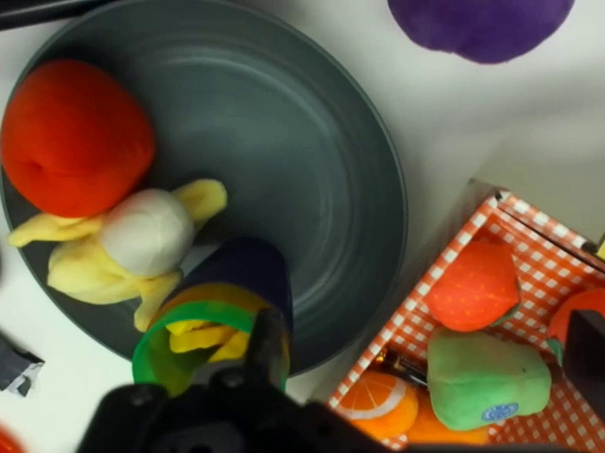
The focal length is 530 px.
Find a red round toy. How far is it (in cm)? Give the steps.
Position in the image: (77, 135)
Endpoints: (27, 199), (119, 83)
Apparent size = sqrt((119 - 27)^2 + (199 - 83)^2) = 148 px
True size ≈ 7.9 cm
Distance = focal length * true size / apparent size = 530 * 7.9 / 148 = 28.3 cm
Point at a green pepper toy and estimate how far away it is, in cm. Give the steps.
Position in the image: (485, 375)
Endpoints: (427, 380), (551, 380)
Apparent size = 551 - 427 = 124 px
True size ≈ 8.0 cm
Distance = focal length * true size / apparent size = 530 * 8.0 / 124 = 34.2 cm
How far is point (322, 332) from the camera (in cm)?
36.5
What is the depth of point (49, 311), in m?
0.408
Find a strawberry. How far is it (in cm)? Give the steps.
Position in the image: (476, 287)
Endpoints: (446, 327), (511, 251)
Apparent size = sqrt((511 - 446)^2 + (327 - 251)^2) = 100 px
True size ≈ 6.0 cm
Distance = focal length * true size / apparent size = 530 * 6.0 / 100 = 31.8 cm
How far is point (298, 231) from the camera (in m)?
0.351
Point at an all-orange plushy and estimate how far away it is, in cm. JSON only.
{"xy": [435, 427], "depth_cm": 36.3}
